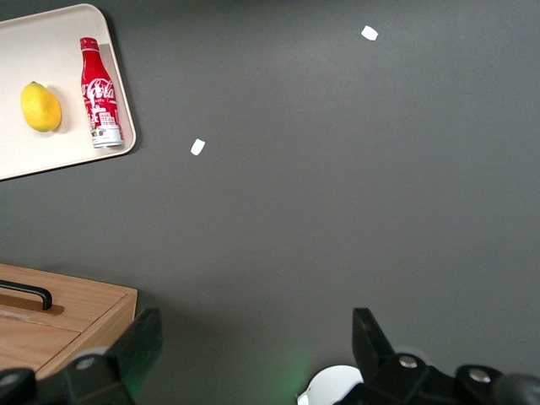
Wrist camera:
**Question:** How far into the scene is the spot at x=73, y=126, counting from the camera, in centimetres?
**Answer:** 60.5 centimetres

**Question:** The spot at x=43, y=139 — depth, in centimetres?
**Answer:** 60.8 centimetres

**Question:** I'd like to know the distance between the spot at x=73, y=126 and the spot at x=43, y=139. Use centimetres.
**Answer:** 6.5 centimetres

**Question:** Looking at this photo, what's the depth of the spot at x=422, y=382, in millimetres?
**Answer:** 87 millimetres

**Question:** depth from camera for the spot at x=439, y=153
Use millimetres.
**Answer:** 603 millimetres

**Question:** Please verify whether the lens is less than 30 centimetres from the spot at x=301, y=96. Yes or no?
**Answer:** no

